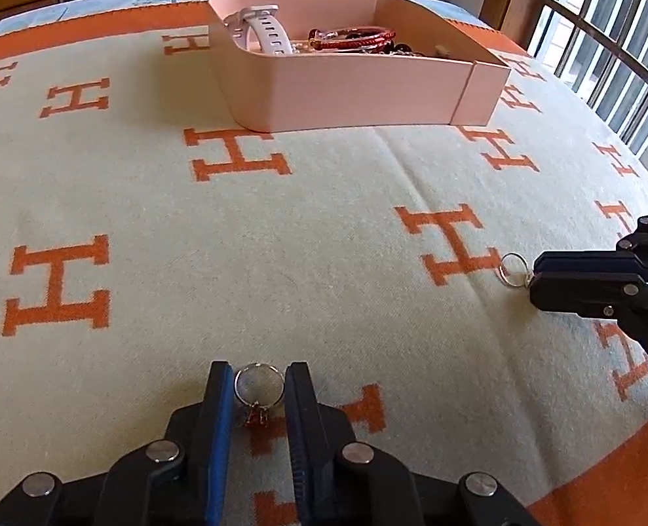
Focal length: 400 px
The spot at pixel (384, 349) is less than 250 millimeters from camera, true? (Y/N) Y
Quick one: the spot at pixel (143, 221) or the spot at pixel (316, 462), which is farther out from the camera? The spot at pixel (143, 221)
Give me the depth of the spot at pixel (247, 44). 197 millimeters
